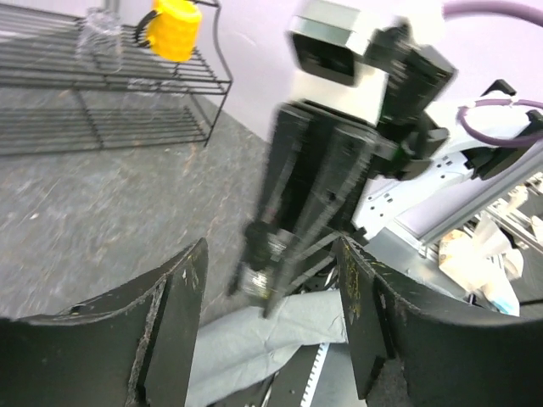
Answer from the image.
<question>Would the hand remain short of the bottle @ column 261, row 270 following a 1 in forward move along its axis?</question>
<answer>No</answer>
